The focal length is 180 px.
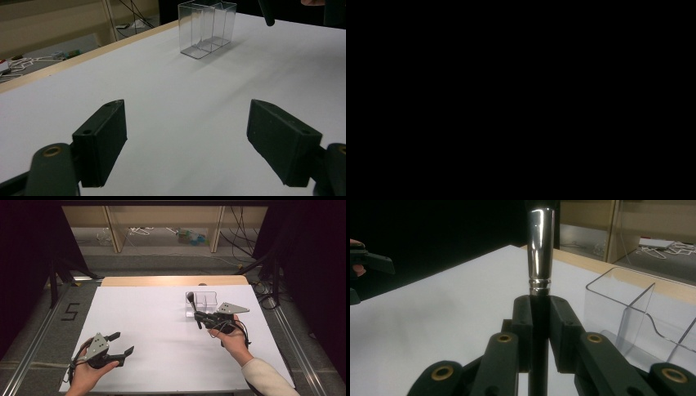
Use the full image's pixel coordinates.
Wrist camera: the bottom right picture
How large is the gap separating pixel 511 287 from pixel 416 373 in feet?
0.759

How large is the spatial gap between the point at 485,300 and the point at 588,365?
12.75 inches

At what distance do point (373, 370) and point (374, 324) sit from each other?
0.130 m

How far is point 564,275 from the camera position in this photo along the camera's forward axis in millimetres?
404

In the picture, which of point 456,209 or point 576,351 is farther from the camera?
point 456,209

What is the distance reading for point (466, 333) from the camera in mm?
298

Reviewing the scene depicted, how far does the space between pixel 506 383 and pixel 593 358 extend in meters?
0.029

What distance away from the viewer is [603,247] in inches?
79.32

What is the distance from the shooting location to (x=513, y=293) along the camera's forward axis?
1.228 ft

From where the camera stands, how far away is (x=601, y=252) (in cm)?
200.8

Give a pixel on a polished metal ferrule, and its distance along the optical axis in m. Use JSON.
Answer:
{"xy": [539, 249], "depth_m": 0.086}

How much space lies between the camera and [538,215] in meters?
0.082

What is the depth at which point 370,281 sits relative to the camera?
53.1 centimetres

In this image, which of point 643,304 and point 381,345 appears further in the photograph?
point 381,345

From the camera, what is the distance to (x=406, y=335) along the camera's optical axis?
1.039ft

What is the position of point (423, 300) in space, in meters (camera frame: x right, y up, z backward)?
(-0.226, -0.007, -0.403)

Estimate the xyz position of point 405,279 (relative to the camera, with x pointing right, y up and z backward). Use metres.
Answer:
(-0.417, 0.065, -0.623)

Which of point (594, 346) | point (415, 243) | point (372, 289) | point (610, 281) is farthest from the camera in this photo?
point (415, 243)
